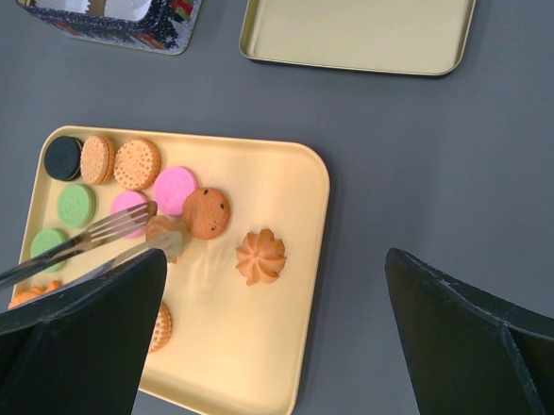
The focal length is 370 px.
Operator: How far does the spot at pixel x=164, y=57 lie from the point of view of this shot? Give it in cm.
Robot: 35.6 cm
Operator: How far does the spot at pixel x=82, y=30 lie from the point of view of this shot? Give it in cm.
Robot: 36.6 cm
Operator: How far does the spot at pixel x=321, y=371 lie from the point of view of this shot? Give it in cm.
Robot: 27.3 cm
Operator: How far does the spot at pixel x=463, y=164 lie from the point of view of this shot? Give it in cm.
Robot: 25.3 cm
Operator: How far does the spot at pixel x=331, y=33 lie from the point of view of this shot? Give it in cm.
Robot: 29.6 cm
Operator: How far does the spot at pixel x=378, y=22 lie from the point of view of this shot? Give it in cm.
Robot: 28.3 cm
